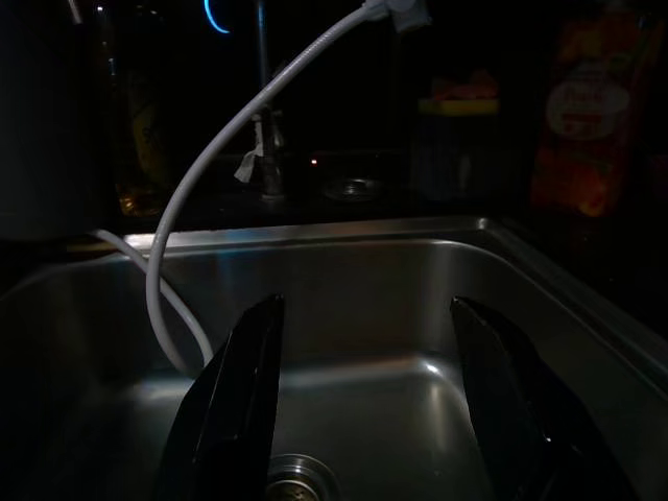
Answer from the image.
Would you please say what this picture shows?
A dark view of a metal sink with a pale hose hanging into it, two black gripper fingers in the foreground, and a few containers behind the sink.
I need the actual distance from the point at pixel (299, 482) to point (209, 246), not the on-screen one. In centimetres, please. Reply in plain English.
It's about 26.2 centimeters.
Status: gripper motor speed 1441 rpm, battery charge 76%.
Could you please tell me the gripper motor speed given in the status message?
The gripper motor speed is 1441 rpm.
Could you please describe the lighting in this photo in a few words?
Very dark and dimly lit
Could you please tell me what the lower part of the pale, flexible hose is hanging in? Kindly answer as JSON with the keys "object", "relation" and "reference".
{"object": "hose", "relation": "in", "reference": "sink"}
